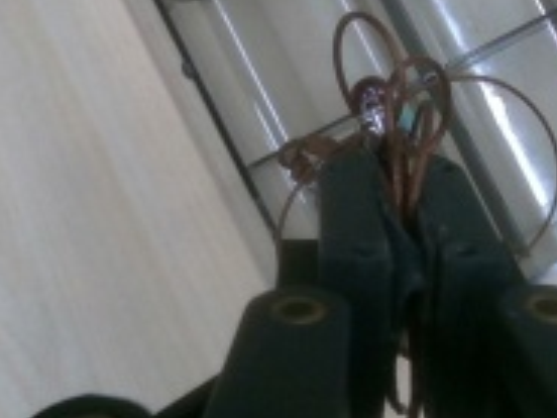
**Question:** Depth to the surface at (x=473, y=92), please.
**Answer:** Its depth is about 211 millimetres.

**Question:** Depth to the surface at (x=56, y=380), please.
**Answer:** Its depth is about 224 millimetres.

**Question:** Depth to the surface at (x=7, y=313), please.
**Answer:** Its depth is about 224 millimetres.

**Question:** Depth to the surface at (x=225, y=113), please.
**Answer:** Its depth is about 217 millimetres.

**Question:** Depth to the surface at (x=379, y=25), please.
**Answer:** Its depth is about 211 millimetres.

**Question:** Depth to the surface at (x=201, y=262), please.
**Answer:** Its depth is about 219 millimetres.

